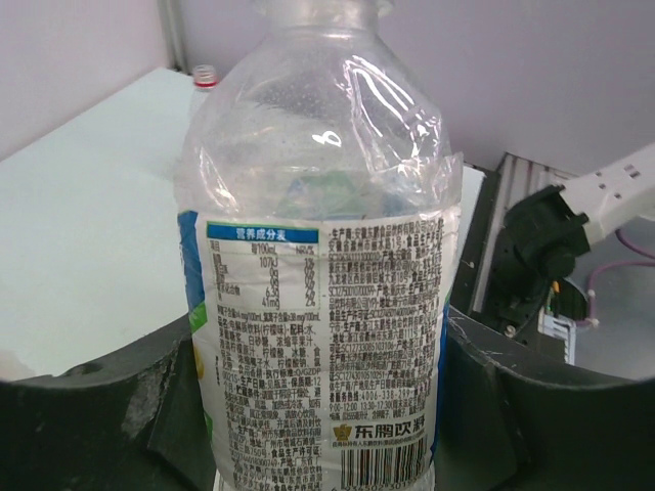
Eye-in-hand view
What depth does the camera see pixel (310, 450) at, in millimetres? about 88 mm
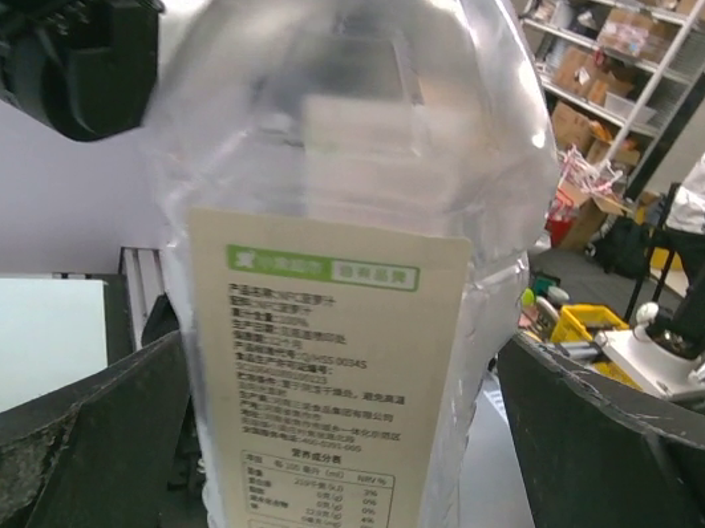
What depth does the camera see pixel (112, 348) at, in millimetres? about 614 mm
